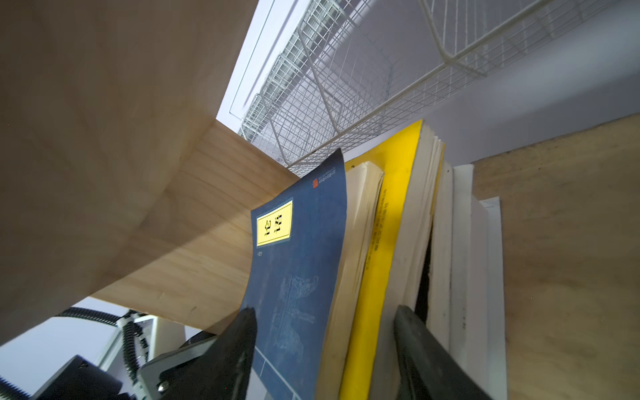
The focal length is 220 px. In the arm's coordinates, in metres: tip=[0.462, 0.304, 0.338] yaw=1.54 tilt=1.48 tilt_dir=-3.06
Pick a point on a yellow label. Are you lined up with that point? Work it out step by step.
Yellow label: at (274, 222)
Spot straight below the gripper: (358, 337)
Error right in the picture ~ -0.055 m
Error up in the picture ~ 0.098 m
Picture right, in the arm's axes = (cos(yaw), sin(yaw)) = (cos(1.54), sin(1.54)) = (0.031, 1.000)
Picture up, in the arm's axes = (-sin(yaw), cos(yaw)) = (-1.000, 0.031)
Move = error right * picture right + error up * picture up = -0.055 * (0.031, 1.000) + 0.098 * (-1.000, 0.031) = (-0.100, -0.052) m
New position = tip + move = (0.462, 0.304) + (-0.100, -0.052) = (0.362, 0.252) m
Distance to move = sqrt((-0.100)**2 + (-0.052)**2) = 0.113 m
Lined up (within 0.02 m)? 0.113 >= 0.02, so no
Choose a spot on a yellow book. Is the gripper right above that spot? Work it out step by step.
Yellow book: at (392, 154)
Spot straight below the gripper: (358, 337)
Error right in the picture ~ 0.056 m
Error up in the picture ~ 0.067 m
Picture right, in the arm's axes = (cos(yaw), sin(yaw)) = (cos(1.54), sin(1.54)) = (0.031, 1.000)
Picture up, in the arm's axes = (-sin(yaw), cos(yaw)) = (-1.000, 0.031)
Move = error right * picture right + error up * picture up = 0.056 * (0.031, 1.000) + 0.067 * (-1.000, 0.031) = (-0.065, 0.058) m
New position = tip + move = (0.462, 0.304) + (-0.065, 0.058) = (0.397, 0.362) m
Distance to move = sqrt((-0.065)**2 + 0.058**2) = 0.087 m
Lined up (within 0.02 m)? 0.087 >= 0.02, so no
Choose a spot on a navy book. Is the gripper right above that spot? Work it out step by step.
Navy book: at (298, 222)
Spot straight below the gripper: (358, 337)
Error right in the picture ~ -0.016 m
Error up in the picture ~ 0.066 m
Picture right, in the arm's axes = (cos(yaw), sin(yaw)) = (cos(1.54), sin(1.54)) = (0.031, 1.000)
Picture up, in the arm's axes = (-sin(yaw), cos(yaw)) = (-1.000, 0.031)
Move = error right * picture right + error up * picture up = -0.016 * (0.031, 1.000) + 0.066 * (-1.000, 0.031) = (-0.066, -0.014) m
New position = tip + move = (0.462, 0.304) + (-0.066, -0.014) = (0.396, 0.290) m
Distance to move = sqrt((-0.066)**2 + (-0.014)**2) = 0.067 m
Lined up (within 0.02 m)? 0.067 >= 0.02, so no
